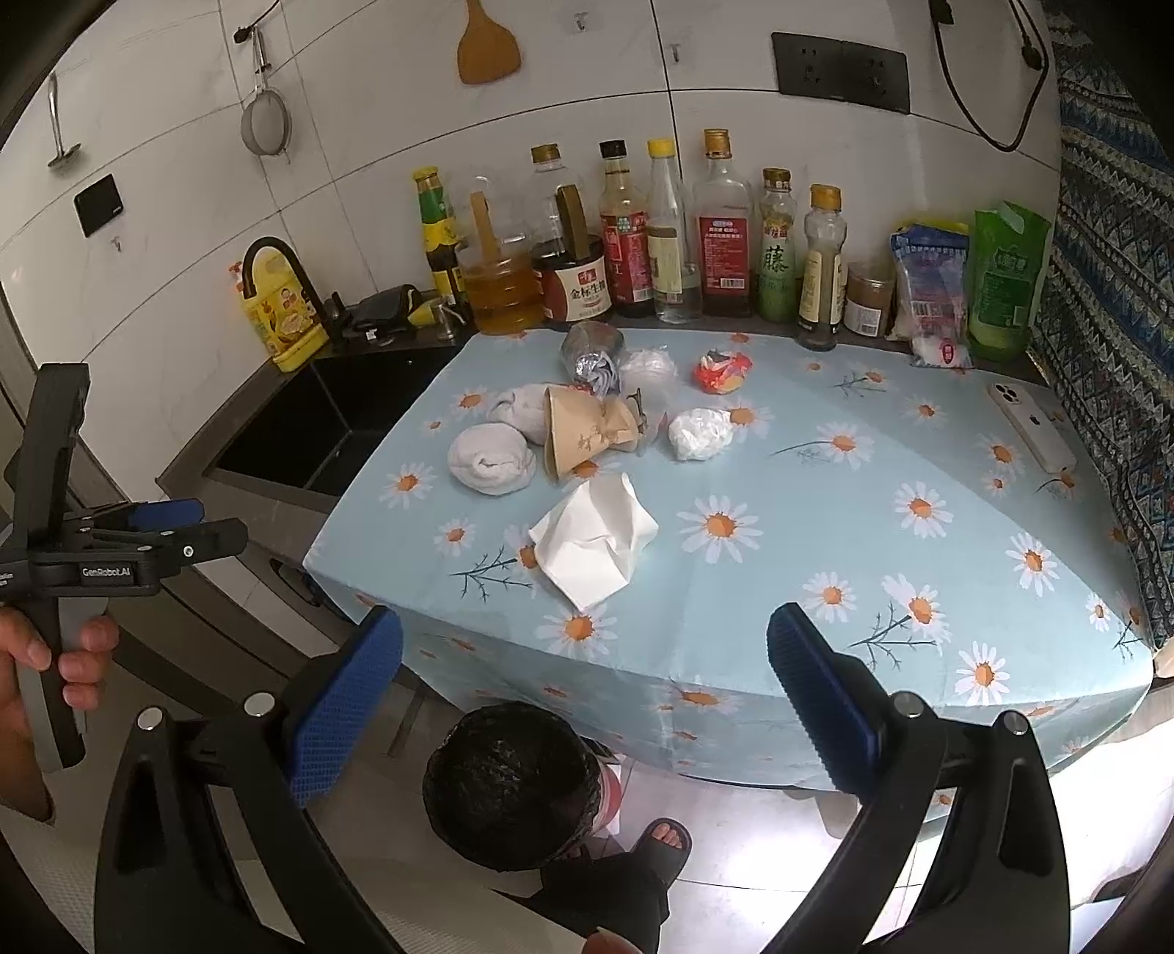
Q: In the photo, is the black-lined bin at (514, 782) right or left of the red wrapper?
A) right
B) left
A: B) left
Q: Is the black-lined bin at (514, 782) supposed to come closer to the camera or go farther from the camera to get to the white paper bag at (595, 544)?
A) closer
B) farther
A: A) closer
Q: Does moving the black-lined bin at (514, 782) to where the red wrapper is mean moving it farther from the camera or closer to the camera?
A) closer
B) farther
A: A) closer
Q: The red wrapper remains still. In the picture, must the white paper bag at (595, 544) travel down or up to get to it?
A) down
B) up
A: B) up
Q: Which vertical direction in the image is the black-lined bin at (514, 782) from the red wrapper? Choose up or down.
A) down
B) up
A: A) down
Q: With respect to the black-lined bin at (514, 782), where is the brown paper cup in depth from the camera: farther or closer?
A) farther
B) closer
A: B) closer
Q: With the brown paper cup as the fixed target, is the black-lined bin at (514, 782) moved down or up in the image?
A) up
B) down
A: A) up
